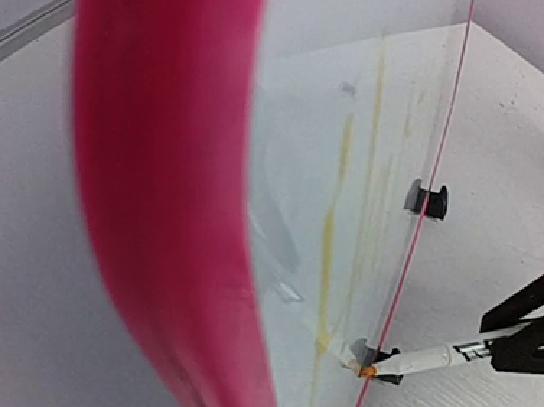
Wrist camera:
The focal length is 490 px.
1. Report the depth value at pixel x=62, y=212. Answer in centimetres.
33 centimetres
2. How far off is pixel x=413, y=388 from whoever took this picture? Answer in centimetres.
31 centimetres
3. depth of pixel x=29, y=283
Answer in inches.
11 inches
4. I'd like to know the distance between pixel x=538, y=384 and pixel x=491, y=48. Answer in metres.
0.46 metres
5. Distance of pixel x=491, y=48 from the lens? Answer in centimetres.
61 centimetres
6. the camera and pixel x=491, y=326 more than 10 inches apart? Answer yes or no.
No
